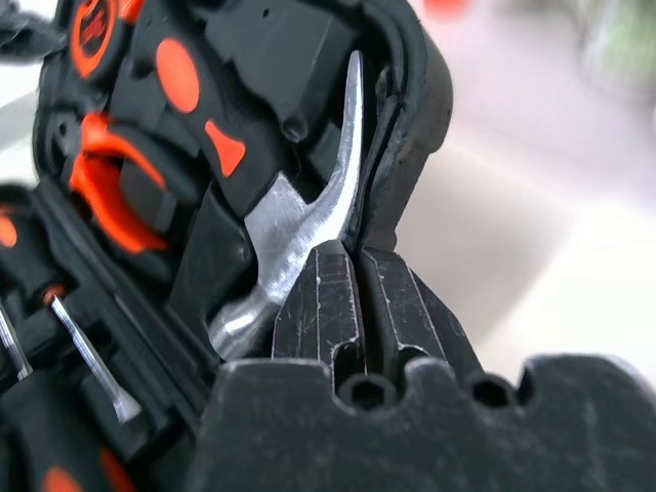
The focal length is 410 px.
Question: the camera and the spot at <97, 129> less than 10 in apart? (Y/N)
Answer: Y.

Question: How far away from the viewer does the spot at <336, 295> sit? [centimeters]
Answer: About 7.3 cm.

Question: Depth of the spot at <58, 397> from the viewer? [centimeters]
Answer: About 15.1 cm.

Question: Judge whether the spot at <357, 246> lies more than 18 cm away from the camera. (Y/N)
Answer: N.

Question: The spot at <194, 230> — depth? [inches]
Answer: About 5.6 in.

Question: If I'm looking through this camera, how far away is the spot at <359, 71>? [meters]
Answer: About 0.104 m.

